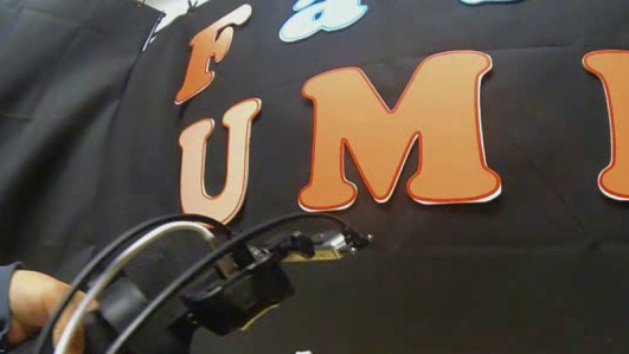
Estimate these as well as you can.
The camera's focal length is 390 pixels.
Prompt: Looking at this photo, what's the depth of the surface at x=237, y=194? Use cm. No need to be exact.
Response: 79cm

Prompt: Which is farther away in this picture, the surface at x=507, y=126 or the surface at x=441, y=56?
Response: The surface at x=441, y=56

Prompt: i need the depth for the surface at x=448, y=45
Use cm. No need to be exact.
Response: 60cm

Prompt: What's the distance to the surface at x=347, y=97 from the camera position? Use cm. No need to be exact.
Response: 68cm

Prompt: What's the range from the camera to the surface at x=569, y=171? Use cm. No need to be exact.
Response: 45cm

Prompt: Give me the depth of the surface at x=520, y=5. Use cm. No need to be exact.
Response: 55cm

